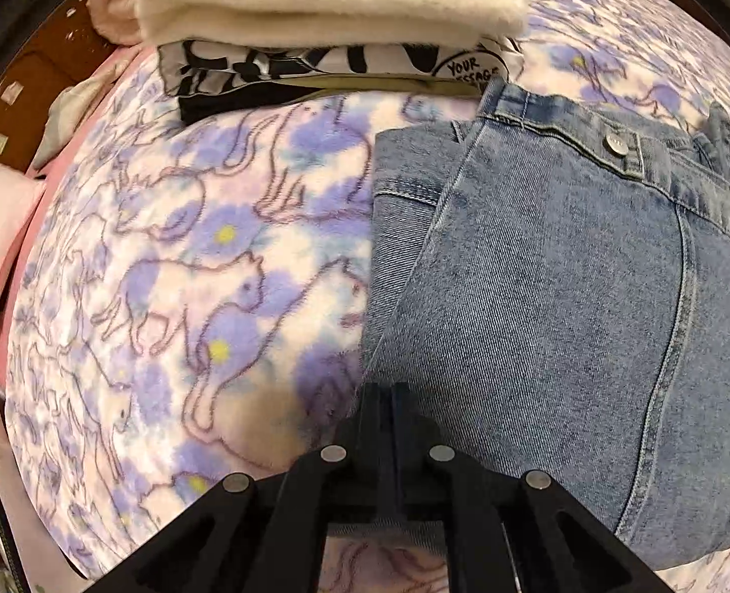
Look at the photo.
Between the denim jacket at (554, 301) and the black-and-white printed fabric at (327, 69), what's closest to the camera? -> the denim jacket
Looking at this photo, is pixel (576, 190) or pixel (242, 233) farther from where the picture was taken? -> pixel (242, 233)
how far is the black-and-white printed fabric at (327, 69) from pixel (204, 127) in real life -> 0.109 m
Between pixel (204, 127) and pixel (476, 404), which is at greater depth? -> pixel (204, 127)
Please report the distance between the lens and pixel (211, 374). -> 0.143 m
